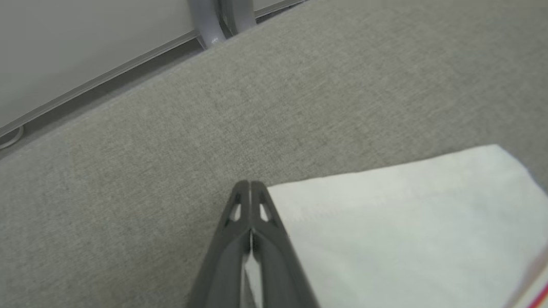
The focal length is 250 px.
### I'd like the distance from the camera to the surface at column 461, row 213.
12.1cm.

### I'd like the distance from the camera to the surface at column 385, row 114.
13.6cm.

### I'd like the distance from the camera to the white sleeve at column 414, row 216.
11.6cm.

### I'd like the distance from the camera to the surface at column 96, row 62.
39.7cm.

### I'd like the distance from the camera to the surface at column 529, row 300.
10.6cm.

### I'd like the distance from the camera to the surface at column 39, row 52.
32.4cm.

